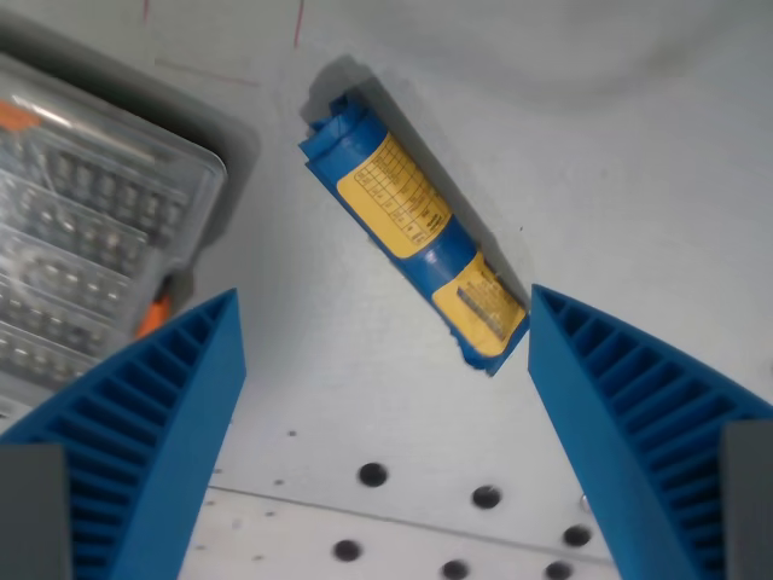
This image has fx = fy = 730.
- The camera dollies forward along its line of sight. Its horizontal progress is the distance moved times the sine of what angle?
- 24 degrees
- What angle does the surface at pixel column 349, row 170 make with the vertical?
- 71 degrees
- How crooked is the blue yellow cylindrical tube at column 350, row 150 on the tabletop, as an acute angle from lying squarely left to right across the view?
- 53 degrees
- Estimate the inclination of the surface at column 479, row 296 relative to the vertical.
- 78 degrees
